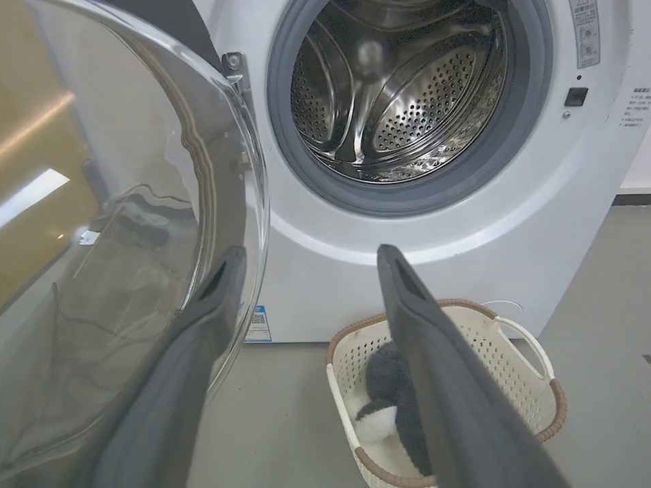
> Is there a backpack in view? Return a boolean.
false
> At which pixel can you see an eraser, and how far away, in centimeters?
I don't see the eraser anywhere in the frame.
> Locate the basket and estimate the distance from the camera (centimeters).
column 517, row 389, 50.9 centimetres
